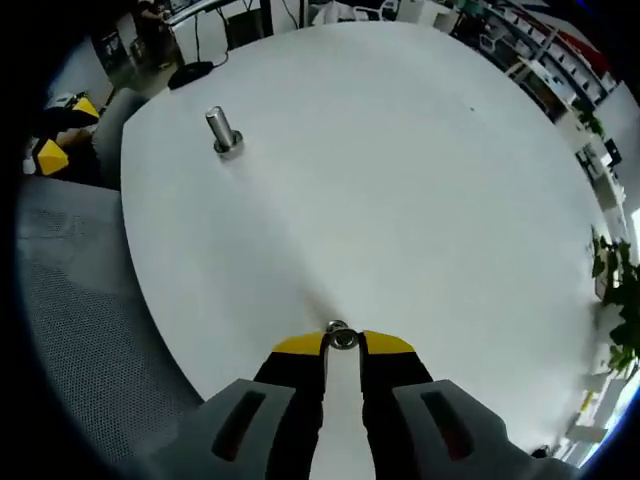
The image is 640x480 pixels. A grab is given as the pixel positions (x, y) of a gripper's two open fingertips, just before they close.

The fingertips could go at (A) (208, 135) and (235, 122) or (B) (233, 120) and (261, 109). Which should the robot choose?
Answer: A

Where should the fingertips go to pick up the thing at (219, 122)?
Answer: [[197, 146], [247, 116]]

